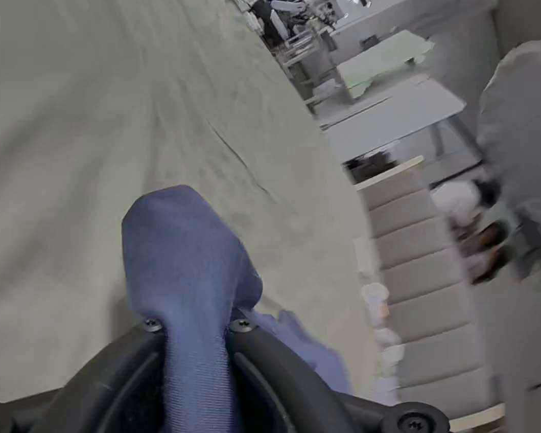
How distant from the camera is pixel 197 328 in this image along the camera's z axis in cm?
8.8

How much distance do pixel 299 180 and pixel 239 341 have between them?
0.611 m

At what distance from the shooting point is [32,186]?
5.52 inches

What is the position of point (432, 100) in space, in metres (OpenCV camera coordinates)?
(1.907, -1.201, 2.871)

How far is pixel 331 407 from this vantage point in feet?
0.198

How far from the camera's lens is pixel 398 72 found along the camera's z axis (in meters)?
3.761

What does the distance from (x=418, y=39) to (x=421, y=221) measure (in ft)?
12.603

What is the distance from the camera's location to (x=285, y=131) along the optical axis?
0.734 metres

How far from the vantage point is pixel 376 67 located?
367.7cm

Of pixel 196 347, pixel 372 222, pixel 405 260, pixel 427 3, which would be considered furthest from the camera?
pixel 427 3

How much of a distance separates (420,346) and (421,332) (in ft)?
0.176

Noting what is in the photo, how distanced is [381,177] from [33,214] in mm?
1499

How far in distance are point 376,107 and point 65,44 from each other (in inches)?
150.98

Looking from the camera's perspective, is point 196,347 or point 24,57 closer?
point 196,347

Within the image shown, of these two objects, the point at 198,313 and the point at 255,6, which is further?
the point at 255,6

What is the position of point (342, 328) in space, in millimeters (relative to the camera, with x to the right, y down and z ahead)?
(171, 255, 636)

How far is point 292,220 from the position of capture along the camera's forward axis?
1.801 ft

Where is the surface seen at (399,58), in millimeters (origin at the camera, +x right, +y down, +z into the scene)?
(1964, -2128, 3558)

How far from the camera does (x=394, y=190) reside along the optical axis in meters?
1.344

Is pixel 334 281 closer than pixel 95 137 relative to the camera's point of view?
No

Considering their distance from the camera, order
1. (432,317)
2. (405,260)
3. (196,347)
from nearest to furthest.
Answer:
(196,347)
(432,317)
(405,260)

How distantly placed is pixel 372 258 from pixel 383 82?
350.2 centimetres

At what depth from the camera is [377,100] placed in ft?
11.592
